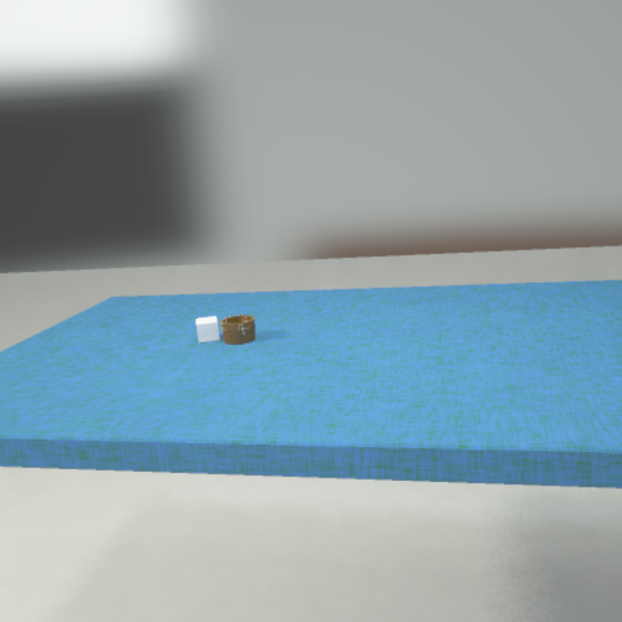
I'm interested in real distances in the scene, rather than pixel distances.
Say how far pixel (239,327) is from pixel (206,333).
1.9 inches.
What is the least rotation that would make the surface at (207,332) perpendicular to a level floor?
0 deg.
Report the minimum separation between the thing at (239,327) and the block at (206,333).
0.2 inches.
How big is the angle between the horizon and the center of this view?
15 deg.
